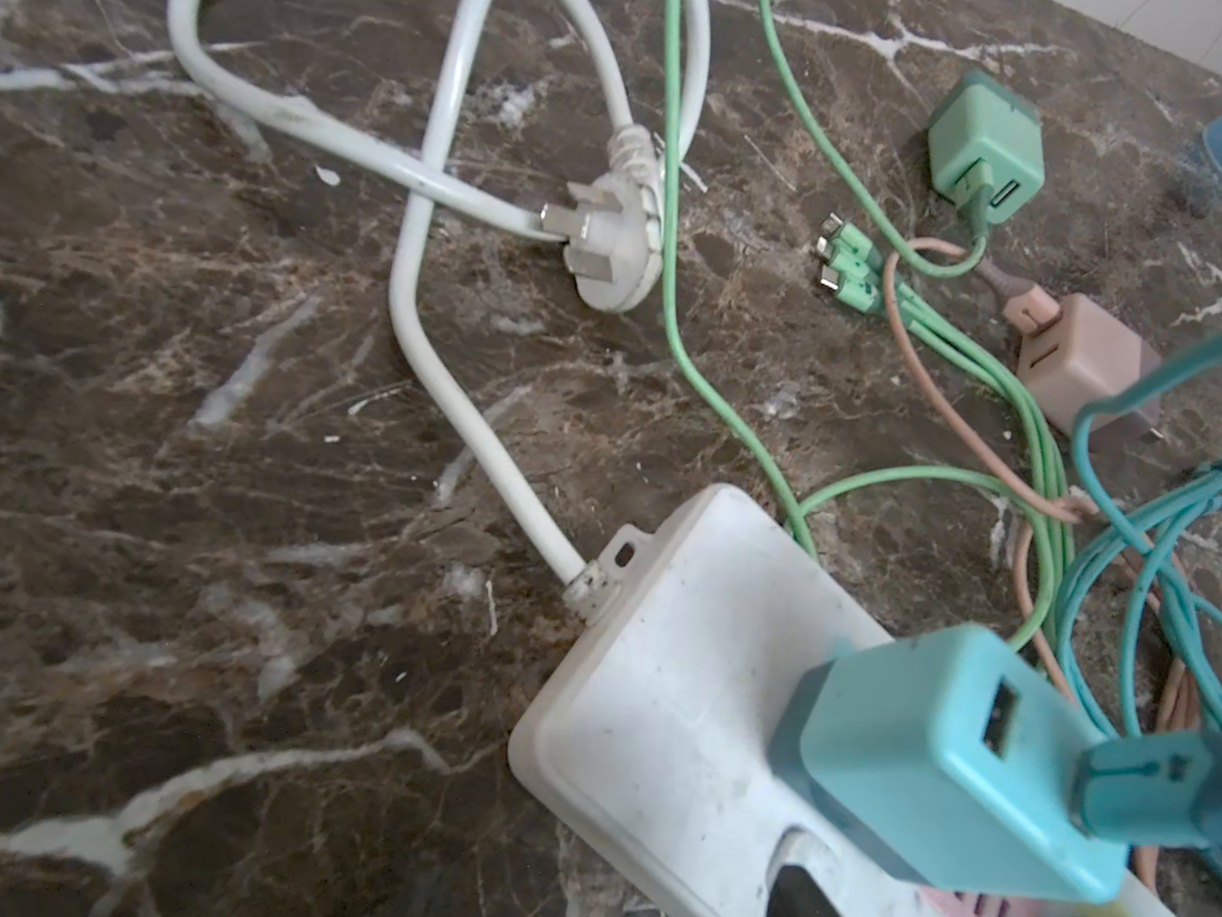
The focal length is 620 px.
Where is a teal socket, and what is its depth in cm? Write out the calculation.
Position in the image: (989, 171)
Endpoints: (935, 113), (1039, 187)
Size in pixels = √((1039 − 935)² + (187 − 113)²) = 128 px
Real size ≈ 5.4 cm
Depth = focal length × real size / size in pixels = 620 × 5.4 / 128 = 26.2 cm
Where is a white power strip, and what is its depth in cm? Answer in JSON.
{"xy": [643, 732], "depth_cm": 12.3}
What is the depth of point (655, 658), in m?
0.128
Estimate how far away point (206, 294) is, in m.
0.147
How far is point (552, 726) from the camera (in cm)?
11.8
